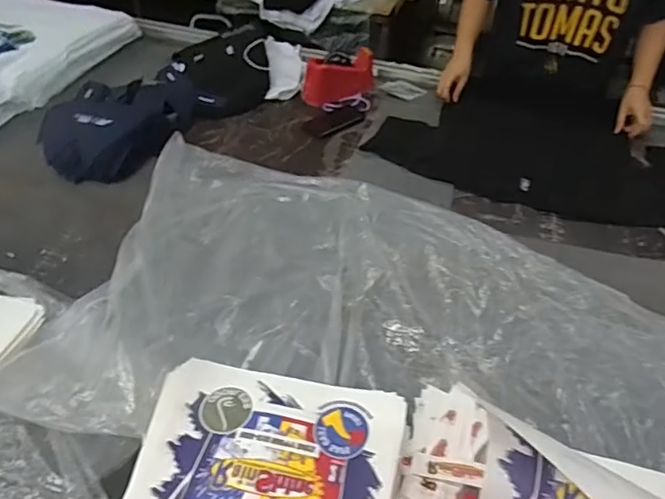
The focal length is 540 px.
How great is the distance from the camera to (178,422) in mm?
766

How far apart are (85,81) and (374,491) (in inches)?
51.47

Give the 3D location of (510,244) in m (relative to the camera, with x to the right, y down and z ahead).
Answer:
(0.353, -0.009, 1.066)

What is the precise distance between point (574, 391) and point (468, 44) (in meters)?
1.05

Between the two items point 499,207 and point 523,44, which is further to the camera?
point 523,44

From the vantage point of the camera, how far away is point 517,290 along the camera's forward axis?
0.98 meters

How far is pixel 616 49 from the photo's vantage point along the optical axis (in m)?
1.61

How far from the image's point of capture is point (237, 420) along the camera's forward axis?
2.521ft

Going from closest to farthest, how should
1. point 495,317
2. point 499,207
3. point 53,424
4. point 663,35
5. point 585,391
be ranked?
point 53,424 → point 585,391 → point 495,317 → point 499,207 → point 663,35

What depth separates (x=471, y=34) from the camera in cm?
152.1

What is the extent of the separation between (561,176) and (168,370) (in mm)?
965

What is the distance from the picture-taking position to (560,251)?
1129 mm

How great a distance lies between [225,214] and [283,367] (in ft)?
1.27

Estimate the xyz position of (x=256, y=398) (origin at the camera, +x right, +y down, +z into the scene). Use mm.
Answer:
(-110, 216, 791)

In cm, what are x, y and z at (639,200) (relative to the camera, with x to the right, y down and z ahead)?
(71.4, -11.3, 124.2)

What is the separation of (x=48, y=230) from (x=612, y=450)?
1091 millimetres

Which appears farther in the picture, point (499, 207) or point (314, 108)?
point (314, 108)

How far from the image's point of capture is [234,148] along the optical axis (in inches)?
52.23

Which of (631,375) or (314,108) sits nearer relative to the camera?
(631,375)

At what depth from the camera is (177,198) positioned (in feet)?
3.67

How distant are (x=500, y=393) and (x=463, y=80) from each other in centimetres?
99.1

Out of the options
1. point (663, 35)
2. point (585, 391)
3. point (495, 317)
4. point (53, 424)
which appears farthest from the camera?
point (663, 35)

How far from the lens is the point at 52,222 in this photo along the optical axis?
113.1 centimetres
